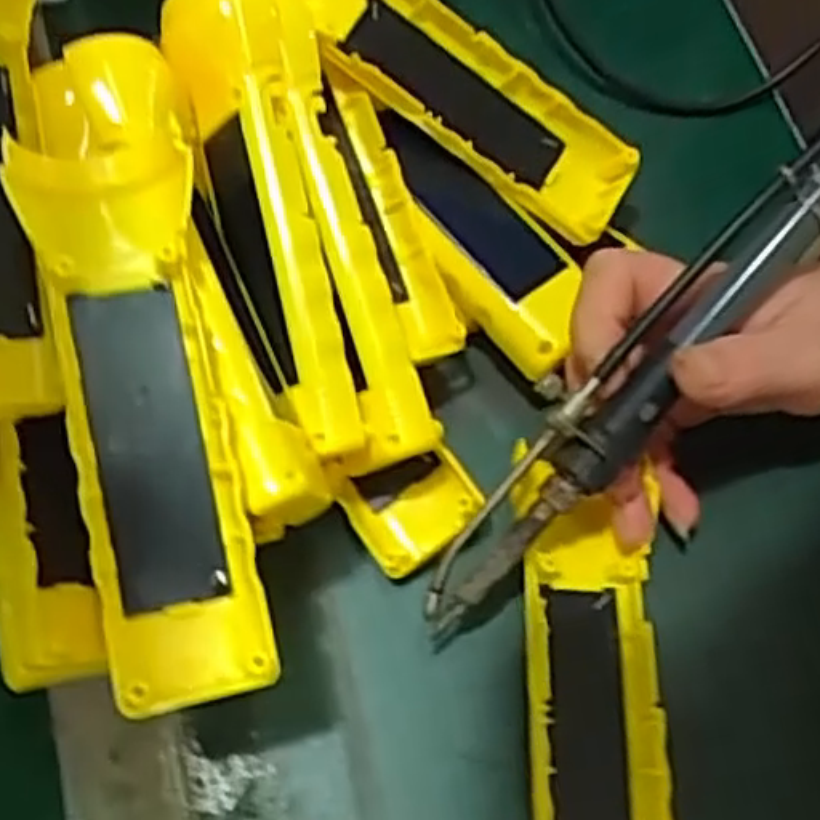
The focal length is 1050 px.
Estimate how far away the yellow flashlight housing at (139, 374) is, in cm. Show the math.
Edges: (71, 42), (212, 701)
Actual size ≈ 19.6 cm
Size in pixels = sqrt((212 - 71)^2 + (701 - 42)^2) = 674 px
Depth = focal length * actual size / size in pixels = 1050 * 19.6 / 674 = 30.5 cm
